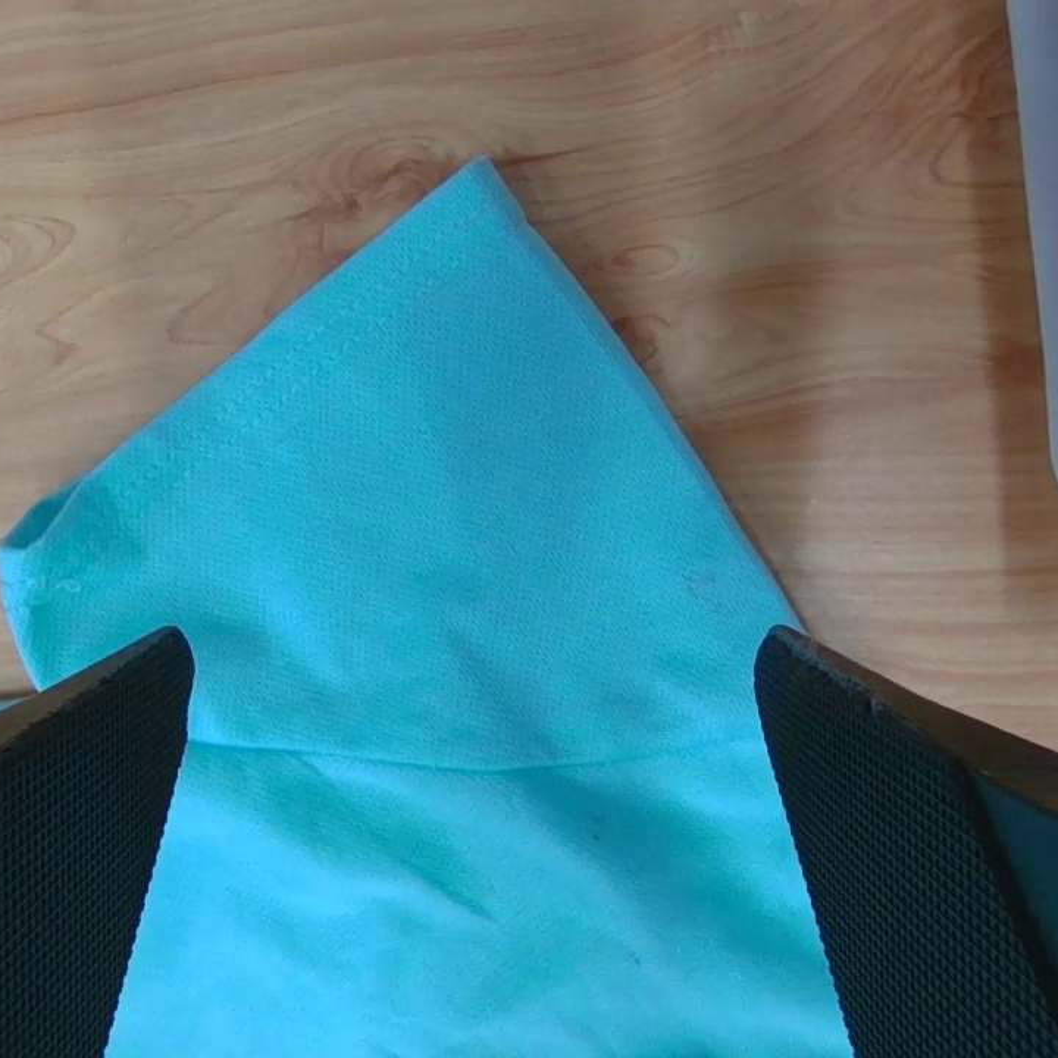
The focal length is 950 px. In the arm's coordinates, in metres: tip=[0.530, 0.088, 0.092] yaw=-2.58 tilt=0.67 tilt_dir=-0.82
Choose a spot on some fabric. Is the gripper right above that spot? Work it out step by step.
Fabric: at (476, 872)
Where the gripper would land: (527, 535)
Offset right in the image ≈ -0.013 m
Offset up in the image ≈ -0.091 m
Image right, in the arm's axes = (cos(yaw), sin(yaw)) = (cos(-2.58), sin(-2.58)) = (-0.846, -0.533)
Image up, in the arm's axes = (-sin(yaw), cos(yaw)) = (0.533, -0.846)
Move = offset right × image right + offset up × image up = -0.013 × (-0.846, -0.533) + (-0.091) × (0.533, -0.846) = (-0.038, 0.084) m
Target = tip + move = (0.530, 0.088) + (-0.038, 0.084) = (0.492, 0.172) m
Distance to move = √((-0.038)² + 0.084²) = 0.092 m
Lined up (within 0.02 m)? 0.092 ≥ 0.02, so no
